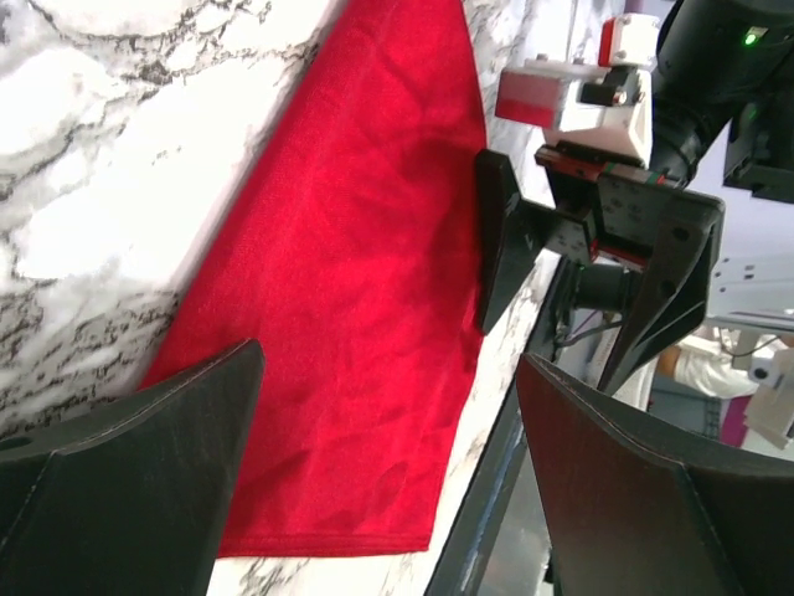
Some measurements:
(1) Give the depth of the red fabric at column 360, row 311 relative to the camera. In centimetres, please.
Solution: 20.5
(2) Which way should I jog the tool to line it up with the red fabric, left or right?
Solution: left
